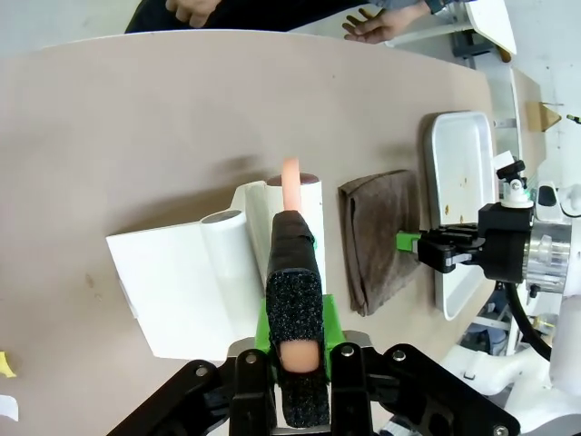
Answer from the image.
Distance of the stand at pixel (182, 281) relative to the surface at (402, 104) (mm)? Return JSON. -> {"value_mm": 382}
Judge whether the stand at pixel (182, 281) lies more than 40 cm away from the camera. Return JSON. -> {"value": false}
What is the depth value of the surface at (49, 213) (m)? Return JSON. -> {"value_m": 0.176}
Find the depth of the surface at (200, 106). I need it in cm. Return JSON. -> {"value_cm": 24.0}
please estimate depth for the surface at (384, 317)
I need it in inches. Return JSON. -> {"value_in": 17.4}
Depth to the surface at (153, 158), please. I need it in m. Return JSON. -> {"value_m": 0.222}
